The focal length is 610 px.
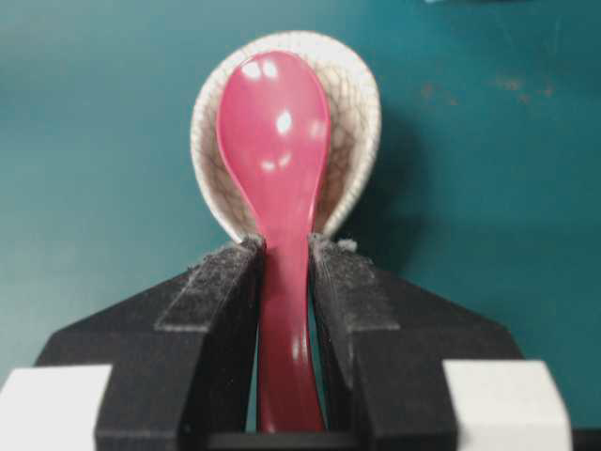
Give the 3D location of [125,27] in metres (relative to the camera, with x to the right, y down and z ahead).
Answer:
(-0.075, -0.091, 0.267)

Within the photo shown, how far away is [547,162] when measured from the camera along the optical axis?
21.0 centimetres

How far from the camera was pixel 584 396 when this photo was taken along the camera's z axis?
173 millimetres

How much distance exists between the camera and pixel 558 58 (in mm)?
231

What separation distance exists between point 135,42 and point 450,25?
132 millimetres

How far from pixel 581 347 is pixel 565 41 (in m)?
0.122

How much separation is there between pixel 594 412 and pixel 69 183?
19.2cm

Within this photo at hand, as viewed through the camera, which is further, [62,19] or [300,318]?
[62,19]

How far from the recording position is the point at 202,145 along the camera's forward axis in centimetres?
20.0

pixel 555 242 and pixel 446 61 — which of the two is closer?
pixel 555 242

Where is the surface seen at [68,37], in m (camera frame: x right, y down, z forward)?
(-0.101, -0.087, 0.269)

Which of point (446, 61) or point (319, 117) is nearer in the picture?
point (319, 117)

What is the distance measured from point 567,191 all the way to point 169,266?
5.38 inches

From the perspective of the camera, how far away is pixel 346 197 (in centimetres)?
18.4

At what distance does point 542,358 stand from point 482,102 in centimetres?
9.7

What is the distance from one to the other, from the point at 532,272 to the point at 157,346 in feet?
0.465

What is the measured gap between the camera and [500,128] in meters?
0.219

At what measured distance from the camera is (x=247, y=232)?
18.5cm

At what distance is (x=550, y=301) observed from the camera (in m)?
0.187

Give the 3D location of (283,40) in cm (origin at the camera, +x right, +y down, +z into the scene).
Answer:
(-0.5, -6.8, 21.4)

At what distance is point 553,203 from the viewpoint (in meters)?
0.203

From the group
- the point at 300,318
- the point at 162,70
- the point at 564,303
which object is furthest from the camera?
the point at 162,70

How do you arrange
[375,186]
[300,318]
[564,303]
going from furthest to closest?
1. [375,186]
2. [564,303]
3. [300,318]
